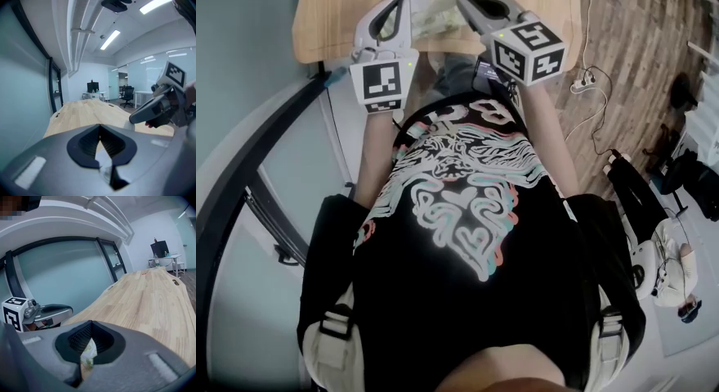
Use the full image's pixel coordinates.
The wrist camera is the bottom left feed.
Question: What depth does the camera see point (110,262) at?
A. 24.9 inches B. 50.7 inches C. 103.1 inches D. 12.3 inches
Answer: B.

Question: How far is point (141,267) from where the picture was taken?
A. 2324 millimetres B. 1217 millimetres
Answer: A.

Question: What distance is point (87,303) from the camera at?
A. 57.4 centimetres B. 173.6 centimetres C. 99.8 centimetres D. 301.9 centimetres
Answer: C.

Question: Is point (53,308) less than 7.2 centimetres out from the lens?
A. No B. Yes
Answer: A.

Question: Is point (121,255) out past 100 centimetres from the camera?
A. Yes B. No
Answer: A.

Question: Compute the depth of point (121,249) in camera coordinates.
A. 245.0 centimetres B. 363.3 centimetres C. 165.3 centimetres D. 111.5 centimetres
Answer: C.

